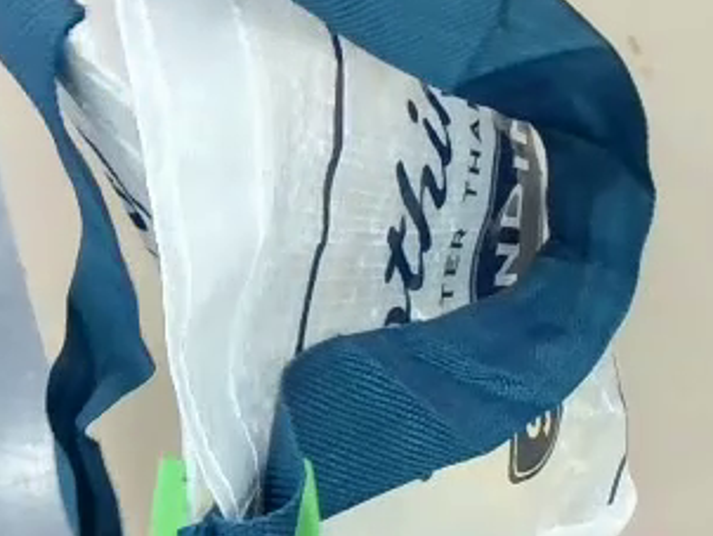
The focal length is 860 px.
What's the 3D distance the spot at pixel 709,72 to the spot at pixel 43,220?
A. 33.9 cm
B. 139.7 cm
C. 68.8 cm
A. 33.9 cm
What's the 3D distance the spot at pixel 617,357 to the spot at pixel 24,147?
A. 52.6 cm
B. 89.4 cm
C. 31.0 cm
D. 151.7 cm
C. 31.0 cm
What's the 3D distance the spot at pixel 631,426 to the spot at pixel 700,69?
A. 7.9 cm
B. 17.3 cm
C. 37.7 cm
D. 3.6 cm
B. 17.3 cm
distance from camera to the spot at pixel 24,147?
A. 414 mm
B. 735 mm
A. 414 mm
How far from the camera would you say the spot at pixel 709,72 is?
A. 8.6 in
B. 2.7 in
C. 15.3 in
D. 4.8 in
C. 15.3 in
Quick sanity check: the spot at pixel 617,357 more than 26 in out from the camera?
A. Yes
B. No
B. No
